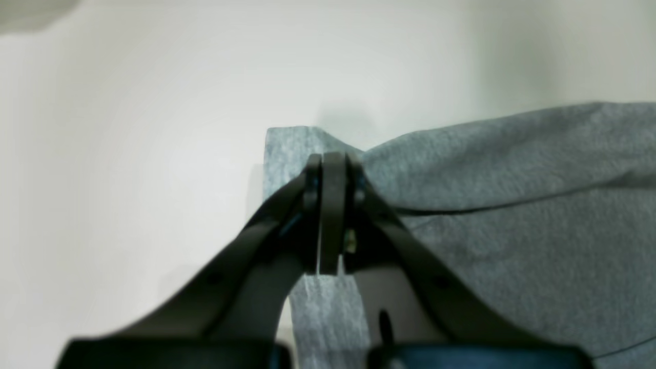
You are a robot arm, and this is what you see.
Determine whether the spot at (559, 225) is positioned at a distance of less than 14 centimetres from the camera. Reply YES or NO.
NO

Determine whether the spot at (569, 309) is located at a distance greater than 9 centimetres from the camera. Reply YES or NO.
YES

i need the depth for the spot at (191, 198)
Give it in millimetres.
207 millimetres

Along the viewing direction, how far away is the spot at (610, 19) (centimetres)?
24.2 centimetres

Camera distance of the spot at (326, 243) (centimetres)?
9.7 centimetres

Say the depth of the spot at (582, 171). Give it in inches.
7.9 inches

